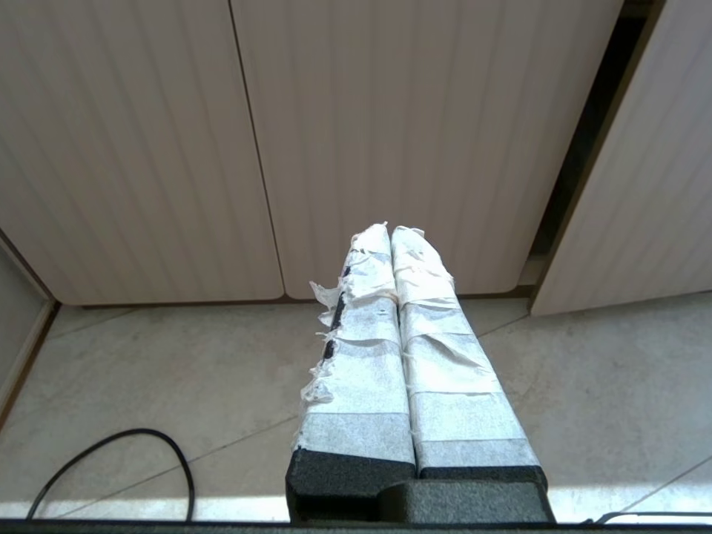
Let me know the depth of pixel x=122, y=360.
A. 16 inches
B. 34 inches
B.
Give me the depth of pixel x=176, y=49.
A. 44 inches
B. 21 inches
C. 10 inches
B.
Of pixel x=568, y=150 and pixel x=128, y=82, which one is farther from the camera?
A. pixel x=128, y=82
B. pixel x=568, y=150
B.
